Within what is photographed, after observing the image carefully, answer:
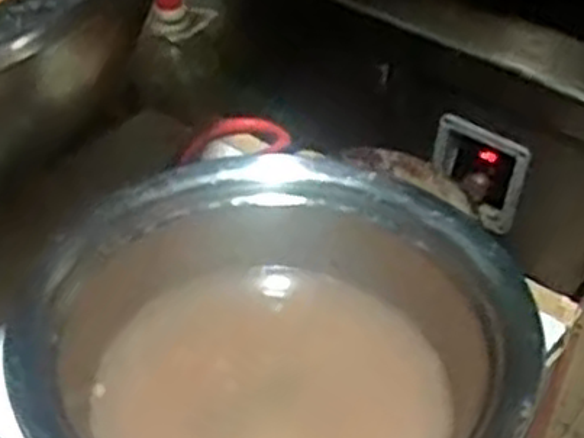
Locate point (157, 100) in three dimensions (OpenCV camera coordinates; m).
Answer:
(-0.210, -0.184, 1.475)

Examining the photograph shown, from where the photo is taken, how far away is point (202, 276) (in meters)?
0.55

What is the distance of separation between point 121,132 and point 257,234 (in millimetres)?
205

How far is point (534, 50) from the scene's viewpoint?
125.8 centimetres

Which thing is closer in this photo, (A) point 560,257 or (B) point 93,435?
(B) point 93,435

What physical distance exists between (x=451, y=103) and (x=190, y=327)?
86.3cm

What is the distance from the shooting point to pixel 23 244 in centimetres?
71.1

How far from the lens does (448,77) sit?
4.298 feet

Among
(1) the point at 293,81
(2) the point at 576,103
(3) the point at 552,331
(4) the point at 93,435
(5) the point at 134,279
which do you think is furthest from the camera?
(1) the point at 293,81

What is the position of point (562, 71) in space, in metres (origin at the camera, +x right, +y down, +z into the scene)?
(0.356, -0.193, 1.282)

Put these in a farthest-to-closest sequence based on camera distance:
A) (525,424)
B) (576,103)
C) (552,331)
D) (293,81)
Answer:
(293,81), (576,103), (552,331), (525,424)

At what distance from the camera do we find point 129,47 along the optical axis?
636mm

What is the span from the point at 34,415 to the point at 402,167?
0.93 m

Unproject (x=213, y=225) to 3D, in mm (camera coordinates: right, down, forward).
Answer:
(-46, 4, 553)

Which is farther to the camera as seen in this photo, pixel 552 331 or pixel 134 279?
pixel 552 331

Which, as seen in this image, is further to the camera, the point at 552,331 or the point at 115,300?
the point at 552,331

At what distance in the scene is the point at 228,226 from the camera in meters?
0.55

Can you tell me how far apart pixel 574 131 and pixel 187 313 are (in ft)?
2.78

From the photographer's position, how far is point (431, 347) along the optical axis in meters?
0.53

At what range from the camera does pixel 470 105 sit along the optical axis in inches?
51.35

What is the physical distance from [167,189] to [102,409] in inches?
5.19

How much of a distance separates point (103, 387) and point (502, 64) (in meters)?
0.91

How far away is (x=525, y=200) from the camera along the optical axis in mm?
1403
